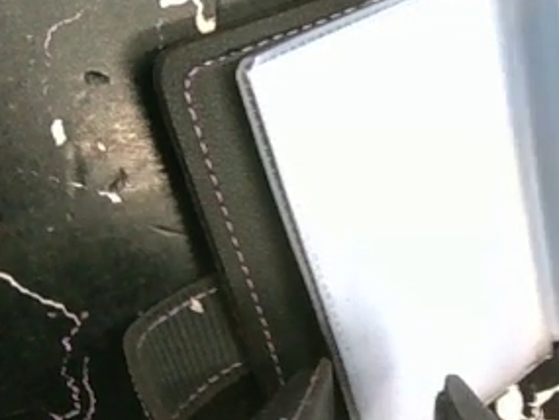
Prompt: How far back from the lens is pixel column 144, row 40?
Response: Roughly 5 in.

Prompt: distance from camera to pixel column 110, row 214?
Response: Roughly 5 in.

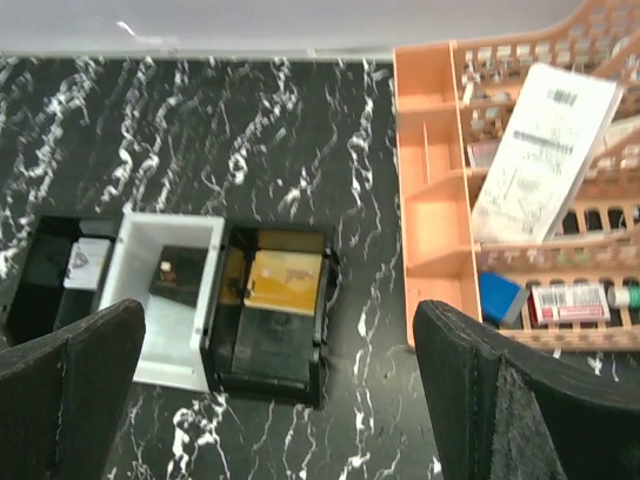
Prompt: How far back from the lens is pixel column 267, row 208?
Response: Roughly 23 in.

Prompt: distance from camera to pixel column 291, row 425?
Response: Roughly 19 in.

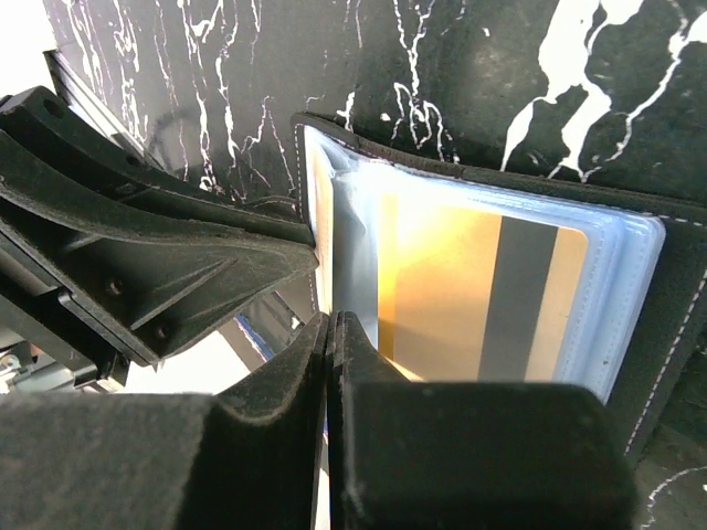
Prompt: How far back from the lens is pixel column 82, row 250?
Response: Roughly 6 in.

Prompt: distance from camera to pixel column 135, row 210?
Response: Roughly 6 in.

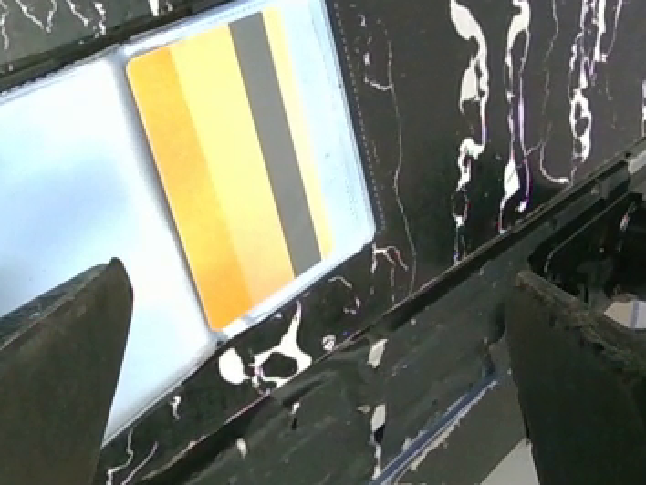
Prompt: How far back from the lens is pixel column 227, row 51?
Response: Roughly 8 in.

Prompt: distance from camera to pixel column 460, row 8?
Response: Roughly 11 in.

